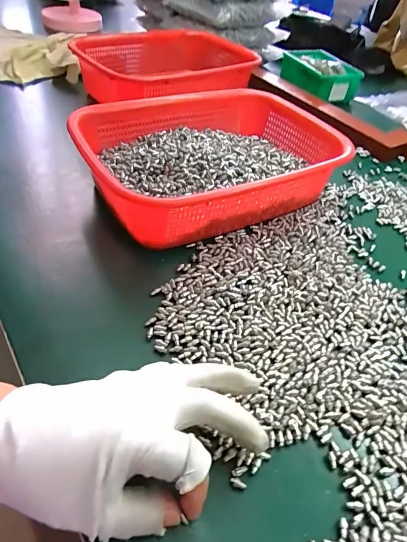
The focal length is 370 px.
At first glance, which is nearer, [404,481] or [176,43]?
[404,481]

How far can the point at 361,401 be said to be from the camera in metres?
0.269

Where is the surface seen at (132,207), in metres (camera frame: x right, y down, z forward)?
(-0.059, -0.053, 0.309)

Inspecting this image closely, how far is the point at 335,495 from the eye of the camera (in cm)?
22.9

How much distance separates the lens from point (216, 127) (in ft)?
1.710

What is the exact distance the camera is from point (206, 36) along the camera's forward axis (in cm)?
73.4

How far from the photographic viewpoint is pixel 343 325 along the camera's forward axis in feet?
1.048

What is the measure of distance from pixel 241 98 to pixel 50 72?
0.384 m

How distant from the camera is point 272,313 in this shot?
320 millimetres

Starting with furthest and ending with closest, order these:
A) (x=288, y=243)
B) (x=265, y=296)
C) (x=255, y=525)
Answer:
(x=288, y=243) → (x=265, y=296) → (x=255, y=525)

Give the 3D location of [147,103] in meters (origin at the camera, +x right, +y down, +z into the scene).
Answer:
(-0.068, -0.206, 0.453)

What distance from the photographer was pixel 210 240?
379mm

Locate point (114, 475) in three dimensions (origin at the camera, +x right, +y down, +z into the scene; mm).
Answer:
(-44, 100, 180)

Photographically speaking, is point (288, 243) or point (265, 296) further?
point (288, 243)

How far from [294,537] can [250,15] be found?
859 millimetres

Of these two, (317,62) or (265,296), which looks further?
(317,62)

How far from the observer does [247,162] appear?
0.436 m

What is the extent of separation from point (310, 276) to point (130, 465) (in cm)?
23.7

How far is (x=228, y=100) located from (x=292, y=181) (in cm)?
20.3

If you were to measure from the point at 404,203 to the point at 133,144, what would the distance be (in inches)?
13.62

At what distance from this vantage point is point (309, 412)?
0.260 m

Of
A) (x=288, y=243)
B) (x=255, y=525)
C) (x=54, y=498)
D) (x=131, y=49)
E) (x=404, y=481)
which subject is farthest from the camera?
(x=131, y=49)

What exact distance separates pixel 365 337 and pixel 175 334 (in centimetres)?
16.0
